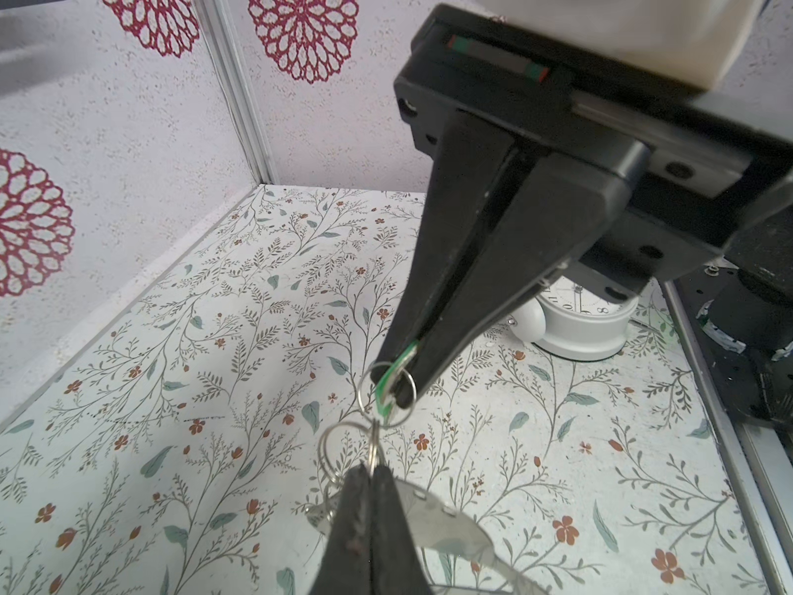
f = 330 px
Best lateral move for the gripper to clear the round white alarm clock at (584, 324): left.
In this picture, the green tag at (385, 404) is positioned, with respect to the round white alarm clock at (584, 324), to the left.
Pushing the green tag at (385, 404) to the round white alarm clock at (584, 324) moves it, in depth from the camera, farther
